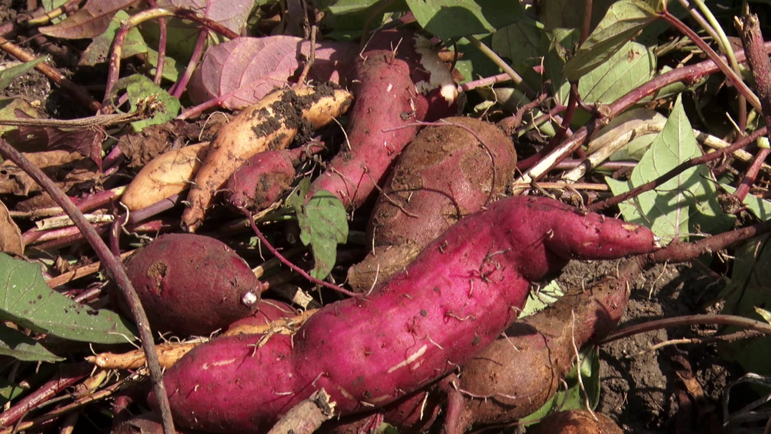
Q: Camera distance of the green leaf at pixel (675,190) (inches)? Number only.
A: 20.7
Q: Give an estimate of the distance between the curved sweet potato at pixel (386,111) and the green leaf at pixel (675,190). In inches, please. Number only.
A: 6.0
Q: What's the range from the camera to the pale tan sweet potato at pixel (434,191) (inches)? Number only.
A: 19.9
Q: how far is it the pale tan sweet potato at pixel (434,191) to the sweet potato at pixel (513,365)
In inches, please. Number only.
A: 3.7
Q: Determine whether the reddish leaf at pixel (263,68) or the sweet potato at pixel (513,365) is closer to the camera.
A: sweet potato
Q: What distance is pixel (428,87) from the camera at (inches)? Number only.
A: 21.7
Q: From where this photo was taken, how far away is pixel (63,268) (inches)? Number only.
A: 20.0
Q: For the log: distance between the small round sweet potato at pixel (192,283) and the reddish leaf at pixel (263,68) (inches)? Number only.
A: 5.9
